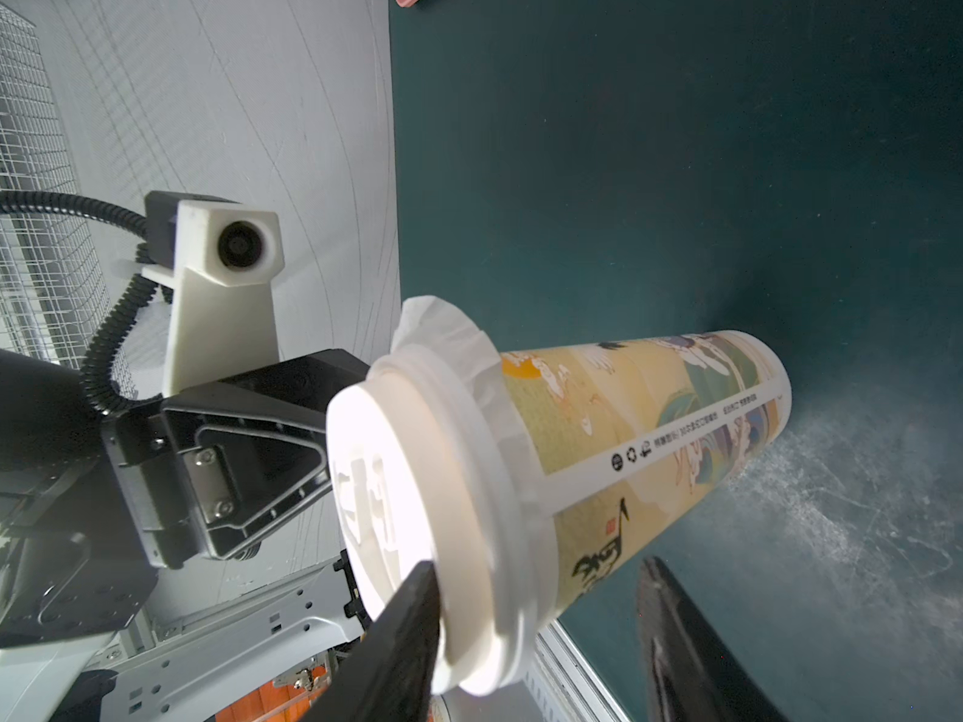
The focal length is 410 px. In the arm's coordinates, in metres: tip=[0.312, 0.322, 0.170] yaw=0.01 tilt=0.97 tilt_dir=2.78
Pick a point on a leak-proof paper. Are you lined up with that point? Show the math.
Leak-proof paper: at (441, 330)
Where the gripper would land if lowered straight down: (526, 589)
Offset right in the image ≈ -0.031 m
Offset up in the image ≈ 0.054 m
Image right, in the arm's axes = (cos(yaw), sin(yaw)) = (cos(0.01), sin(0.01)) = (1.000, 0.010)
Image up, in the arm's axes = (-sin(yaw), cos(yaw)) = (-0.010, 1.000)
Move = offset right × image right + offset up × image up = -0.031 × (1.000, 0.010) + 0.054 × (-0.010, 1.000) = (-0.032, 0.054) m
New position = tip + move = (0.312, 0.322) + (-0.032, 0.054) = (0.280, 0.376) m
Length of the move = √((-0.032)² + 0.054²) = 0.063 m
Lined up (within 0.02 m)? 0.063 ≥ 0.02, so no
